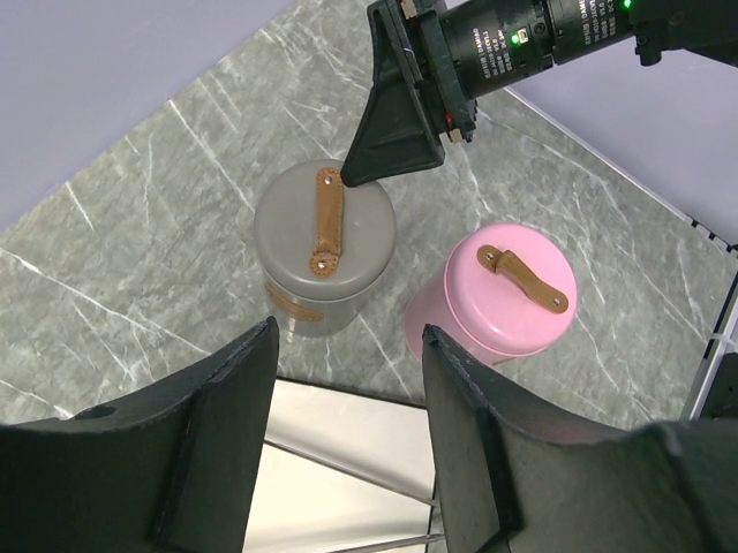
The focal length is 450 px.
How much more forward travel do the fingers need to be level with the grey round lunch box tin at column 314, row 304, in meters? 0.116 m or so.
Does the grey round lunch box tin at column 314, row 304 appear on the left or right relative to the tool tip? Hmm, left.
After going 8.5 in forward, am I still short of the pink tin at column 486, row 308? no
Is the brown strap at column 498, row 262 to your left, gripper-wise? no
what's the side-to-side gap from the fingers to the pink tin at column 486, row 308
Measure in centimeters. Roughly 9.3 cm right.
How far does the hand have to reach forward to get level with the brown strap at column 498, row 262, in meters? 0.147 m or so.
